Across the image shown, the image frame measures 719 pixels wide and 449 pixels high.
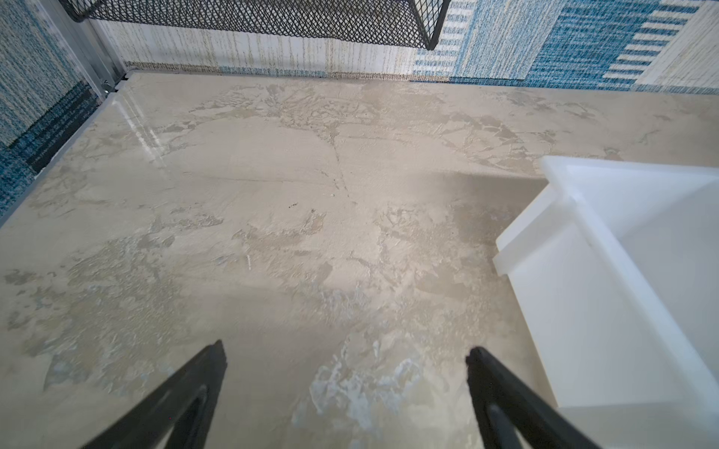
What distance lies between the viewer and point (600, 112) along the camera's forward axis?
1.134 ft

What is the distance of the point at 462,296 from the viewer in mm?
177

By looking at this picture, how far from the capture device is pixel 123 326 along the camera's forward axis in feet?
0.50

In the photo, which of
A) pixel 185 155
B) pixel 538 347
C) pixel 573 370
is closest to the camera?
pixel 573 370

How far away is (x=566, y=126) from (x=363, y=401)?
383 millimetres

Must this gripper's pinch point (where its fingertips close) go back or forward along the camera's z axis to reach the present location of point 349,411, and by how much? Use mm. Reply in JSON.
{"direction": "forward", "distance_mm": 41}

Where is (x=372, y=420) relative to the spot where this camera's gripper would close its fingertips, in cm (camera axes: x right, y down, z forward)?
(1.2, 5.1, 3.9)

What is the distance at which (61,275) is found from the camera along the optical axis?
16.6 centimetres

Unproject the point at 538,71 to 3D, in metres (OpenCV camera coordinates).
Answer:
(0.303, -0.221, 0.402)

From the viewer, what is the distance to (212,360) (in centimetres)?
8.8

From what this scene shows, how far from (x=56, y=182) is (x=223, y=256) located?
0.17 m

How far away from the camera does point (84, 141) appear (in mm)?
242

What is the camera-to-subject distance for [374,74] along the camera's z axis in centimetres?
36.5

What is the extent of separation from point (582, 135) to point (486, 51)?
0.579ft

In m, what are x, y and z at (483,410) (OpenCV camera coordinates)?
(0.045, 0.061, 0.085)

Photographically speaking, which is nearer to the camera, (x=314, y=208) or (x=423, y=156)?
(x=314, y=208)

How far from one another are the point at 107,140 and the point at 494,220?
0.37 m

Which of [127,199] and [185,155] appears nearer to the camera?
[127,199]

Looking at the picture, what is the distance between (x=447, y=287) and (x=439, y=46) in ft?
1.14

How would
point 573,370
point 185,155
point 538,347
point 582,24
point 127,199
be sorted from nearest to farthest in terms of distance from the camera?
point 573,370
point 538,347
point 127,199
point 185,155
point 582,24

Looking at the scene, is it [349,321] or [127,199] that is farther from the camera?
[127,199]

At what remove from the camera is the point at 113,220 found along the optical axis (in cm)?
19.3

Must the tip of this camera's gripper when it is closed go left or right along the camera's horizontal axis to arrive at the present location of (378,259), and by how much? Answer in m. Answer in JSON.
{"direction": "right", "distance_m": 0.021}

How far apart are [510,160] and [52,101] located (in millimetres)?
529

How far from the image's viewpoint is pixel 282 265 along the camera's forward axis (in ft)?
0.60

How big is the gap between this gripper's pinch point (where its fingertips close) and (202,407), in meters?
0.05

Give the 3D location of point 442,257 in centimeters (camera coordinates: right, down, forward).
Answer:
(7.2, 2.8, 19.5)
